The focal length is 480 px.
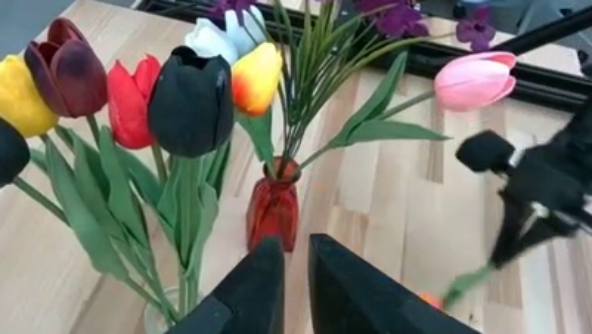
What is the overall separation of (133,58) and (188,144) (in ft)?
1.067

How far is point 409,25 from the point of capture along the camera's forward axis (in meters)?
0.338

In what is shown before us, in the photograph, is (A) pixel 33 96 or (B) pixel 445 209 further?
(B) pixel 445 209

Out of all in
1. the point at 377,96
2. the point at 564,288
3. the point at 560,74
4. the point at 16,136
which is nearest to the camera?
the point at 16,136

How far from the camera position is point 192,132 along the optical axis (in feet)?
0.651

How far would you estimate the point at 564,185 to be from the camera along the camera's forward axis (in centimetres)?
43.1

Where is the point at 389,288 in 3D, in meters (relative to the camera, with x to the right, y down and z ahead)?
(0.015, 0.020, 0.078)

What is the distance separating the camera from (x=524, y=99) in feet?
2.564

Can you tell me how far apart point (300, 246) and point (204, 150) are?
0.354m

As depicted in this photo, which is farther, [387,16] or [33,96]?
[387,16]

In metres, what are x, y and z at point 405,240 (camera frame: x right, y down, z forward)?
(0.127, 0.086, 0.572)

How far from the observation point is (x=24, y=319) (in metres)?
0.299

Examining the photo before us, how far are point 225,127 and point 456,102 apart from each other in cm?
16.2

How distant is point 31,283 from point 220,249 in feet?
0.763

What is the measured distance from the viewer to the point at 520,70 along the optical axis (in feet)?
2.633

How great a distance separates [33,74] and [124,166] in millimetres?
65

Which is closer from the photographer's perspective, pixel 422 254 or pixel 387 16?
pixel 387 16

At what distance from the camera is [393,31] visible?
0.340 m

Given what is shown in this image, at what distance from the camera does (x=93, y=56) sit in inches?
9.08

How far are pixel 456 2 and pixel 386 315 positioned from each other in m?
2.730

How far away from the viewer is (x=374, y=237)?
569 millimetres

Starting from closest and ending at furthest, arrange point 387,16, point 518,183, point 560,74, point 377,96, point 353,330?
point 353,330
point 387,16
point 377,96
point 518,183
point 560,74

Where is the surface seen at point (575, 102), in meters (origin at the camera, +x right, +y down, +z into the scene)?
(0.428, -0.099, 0.771)
